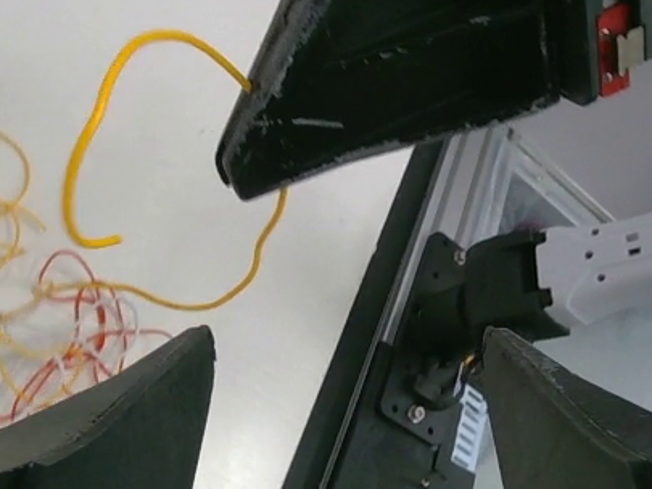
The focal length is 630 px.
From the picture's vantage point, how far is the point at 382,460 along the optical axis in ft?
1.61

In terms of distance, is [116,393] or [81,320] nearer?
[116,393]

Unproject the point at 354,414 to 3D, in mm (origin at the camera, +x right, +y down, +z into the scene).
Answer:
(23, 135, 497)

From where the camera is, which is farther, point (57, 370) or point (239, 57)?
point (239, 57)

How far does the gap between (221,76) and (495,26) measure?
0.43 metres

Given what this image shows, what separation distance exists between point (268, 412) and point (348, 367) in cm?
8.4

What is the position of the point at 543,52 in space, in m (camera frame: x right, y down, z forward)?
(0.051, -0.045, 0.146)

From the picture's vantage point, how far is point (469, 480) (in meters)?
0.53

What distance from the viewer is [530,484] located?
108 mm

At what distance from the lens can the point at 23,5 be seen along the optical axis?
47.1 cm

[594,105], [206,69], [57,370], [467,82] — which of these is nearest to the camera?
[467,82]

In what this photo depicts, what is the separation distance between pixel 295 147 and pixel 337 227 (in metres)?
0.41

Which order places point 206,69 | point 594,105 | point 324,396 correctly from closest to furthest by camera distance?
point 324,396 → point 206,69 → point 594,105

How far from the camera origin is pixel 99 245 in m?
0.44

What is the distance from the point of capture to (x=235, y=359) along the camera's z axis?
0.46 metres

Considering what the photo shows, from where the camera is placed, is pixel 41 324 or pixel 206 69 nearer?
pixel 41 324

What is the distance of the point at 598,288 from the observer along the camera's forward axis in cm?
41.0

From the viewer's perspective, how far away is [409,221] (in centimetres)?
61.5

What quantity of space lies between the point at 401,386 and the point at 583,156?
0.40 meters

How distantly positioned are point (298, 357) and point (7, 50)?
30.3cm

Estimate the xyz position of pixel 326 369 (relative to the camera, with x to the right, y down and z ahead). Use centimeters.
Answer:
(0.0, 9.9, 50.0)

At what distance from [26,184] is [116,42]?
14.5cm

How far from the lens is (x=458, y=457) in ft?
1.75
